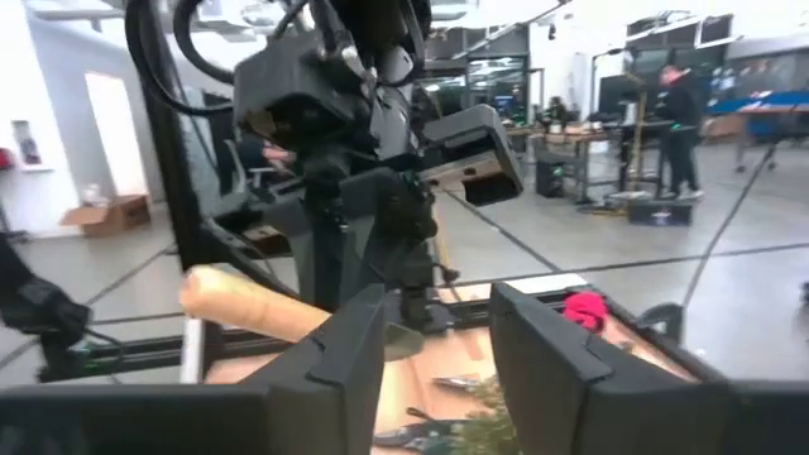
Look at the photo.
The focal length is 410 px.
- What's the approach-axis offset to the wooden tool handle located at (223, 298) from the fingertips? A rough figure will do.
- 25 mm
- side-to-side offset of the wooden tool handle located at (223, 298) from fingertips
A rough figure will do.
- 71 mm left
